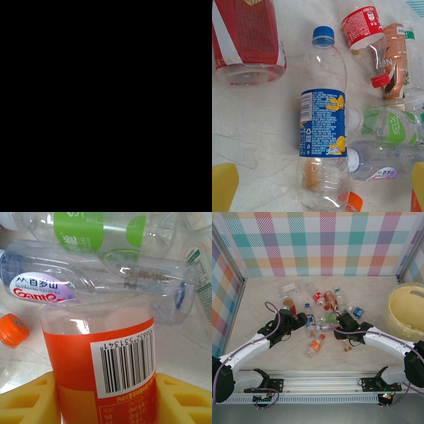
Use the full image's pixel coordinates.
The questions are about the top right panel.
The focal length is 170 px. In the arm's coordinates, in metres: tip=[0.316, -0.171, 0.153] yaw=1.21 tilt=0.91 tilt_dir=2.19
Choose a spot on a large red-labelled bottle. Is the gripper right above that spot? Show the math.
Large red-labelled bottle: at (246, 35)
Where the gripper would land: (256, 162)
Gap right in the image ≈ -0.037 m
Gap up in the image ≈ 0.110 m
Image right, in the arm's axes = (cos(yaw), sin(yaw)) = (cos(1.21), sin(1.21)) = (0.353, 0.936)
Image up, in the arm's axes = (-sin(yaw), cos(yaw)) = (-0.936, 0.353)
Move = gap right · image right + gap up · image up = -0.037 · (0.353, 0.936) + 0.110 · (-0.936, 0.353) = (-0.116, 0.004) m
Target = tip + move = (0.316, -0.171) + (-0.116, 0.004) = (0.200, -0.167) m
Distance to move = √((-0.116)² + 0.004²) = 0.116 m
Lined up (within 0.02 m)? 0.116 ≥ 0.02, so no
